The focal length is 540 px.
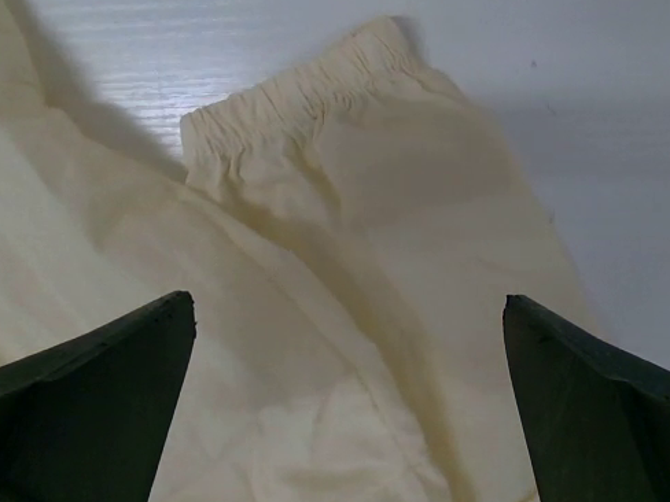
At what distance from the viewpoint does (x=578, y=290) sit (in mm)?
202

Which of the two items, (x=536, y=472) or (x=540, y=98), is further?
(x=540, y=98)

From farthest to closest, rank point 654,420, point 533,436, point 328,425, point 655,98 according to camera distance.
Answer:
1. point 328,425
2. point 655,98
3. point 533,436
4. point 654,420

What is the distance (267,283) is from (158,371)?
0.238 ft

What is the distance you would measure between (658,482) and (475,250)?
0.436 feet

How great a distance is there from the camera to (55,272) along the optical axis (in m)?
0.19

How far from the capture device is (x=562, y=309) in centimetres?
20.4

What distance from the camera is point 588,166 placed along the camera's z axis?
188 millimetres

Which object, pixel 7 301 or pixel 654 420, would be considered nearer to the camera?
pixel 654 420

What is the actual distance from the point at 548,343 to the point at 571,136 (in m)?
0.10

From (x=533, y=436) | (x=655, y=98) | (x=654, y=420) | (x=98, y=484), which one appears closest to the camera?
(x=654, y=420)

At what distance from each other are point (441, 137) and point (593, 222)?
66mm

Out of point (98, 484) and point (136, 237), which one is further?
point (136, 237)

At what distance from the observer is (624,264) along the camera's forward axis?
19.9 centimetres

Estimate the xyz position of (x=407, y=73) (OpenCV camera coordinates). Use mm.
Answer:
(25, -61, 182)

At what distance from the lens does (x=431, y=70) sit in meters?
0.18

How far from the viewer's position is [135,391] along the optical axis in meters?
0.12

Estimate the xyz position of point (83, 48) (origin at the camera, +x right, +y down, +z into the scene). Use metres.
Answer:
(-0.086, -0.069, 0.186)

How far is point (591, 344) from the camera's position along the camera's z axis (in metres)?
0.10

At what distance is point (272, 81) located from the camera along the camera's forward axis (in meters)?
0.19

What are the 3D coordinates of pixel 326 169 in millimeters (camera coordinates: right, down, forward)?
(-3, -29, 191)

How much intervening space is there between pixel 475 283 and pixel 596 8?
10.3 cm
